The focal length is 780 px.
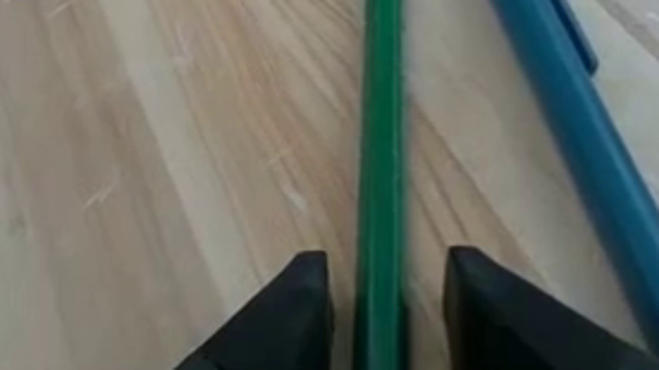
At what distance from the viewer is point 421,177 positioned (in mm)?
100

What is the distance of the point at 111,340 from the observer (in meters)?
0.086

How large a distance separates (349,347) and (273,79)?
4.1 cm

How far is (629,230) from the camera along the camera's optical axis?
0.299ft

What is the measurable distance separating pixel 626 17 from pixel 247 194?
0.214ft

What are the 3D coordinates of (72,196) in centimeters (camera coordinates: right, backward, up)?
(-3.3, -9.9, -0.1)

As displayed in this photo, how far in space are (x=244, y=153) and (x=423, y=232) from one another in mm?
27

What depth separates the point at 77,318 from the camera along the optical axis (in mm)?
88

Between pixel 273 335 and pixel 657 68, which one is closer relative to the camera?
pixel 273 335

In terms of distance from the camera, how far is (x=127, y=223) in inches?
3.81

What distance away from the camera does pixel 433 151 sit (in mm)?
102

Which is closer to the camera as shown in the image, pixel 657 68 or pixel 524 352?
pixel 524 352

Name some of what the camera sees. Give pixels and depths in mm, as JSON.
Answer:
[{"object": "green pencil", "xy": [380, 125], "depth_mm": 101}, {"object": "teal pen", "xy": [586, 125], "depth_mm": 98}]

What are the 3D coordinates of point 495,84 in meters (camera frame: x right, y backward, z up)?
(0.023, -0.108, 0.014)

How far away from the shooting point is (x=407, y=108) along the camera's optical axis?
0.106m

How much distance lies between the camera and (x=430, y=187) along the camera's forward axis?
9.9 centimetres

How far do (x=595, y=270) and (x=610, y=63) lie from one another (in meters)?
0.036
